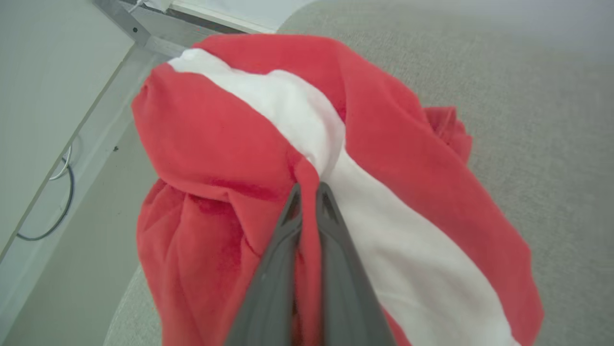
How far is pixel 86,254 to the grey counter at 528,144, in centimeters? roughly 88.9 cm
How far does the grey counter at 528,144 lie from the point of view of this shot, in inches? It's 5.9 in away.
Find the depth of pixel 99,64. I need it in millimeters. Roughly 607 mm from the viewpoint.
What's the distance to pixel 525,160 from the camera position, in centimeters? That's 14.8 cm.
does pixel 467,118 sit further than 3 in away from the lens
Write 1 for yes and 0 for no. 1
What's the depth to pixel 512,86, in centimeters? That's 16.4 cm.
